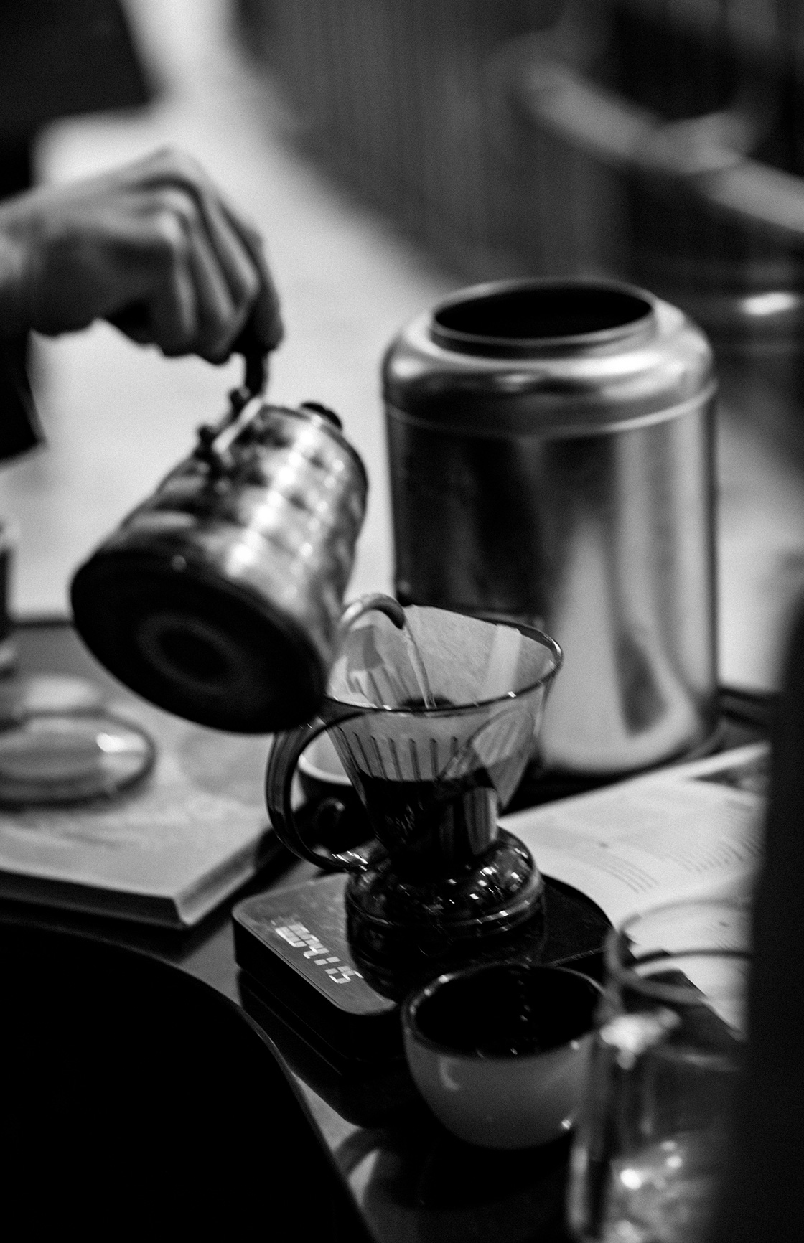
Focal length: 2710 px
camera distance: the white ceramic cup at (x=502, y=1049) less than the large metal canister at (x=569, y=500)? Return a boolean. Answer: True
camera distance: the digital scale at (x=341, y=995) less than the spot at (x=441, y=574)? Return a boolean. Answer: True
what is distance of the open book at (x=657, y=833) to the camera
Round it. Tell me briefly. Answer: Its depth is about 4ft.
I need to know which of the spot at (x=792, y=694) and the spot at (x=423, y=788) is farther from the camera. Tell me briefly. Answer: It's the spot at (x=423, y=788).
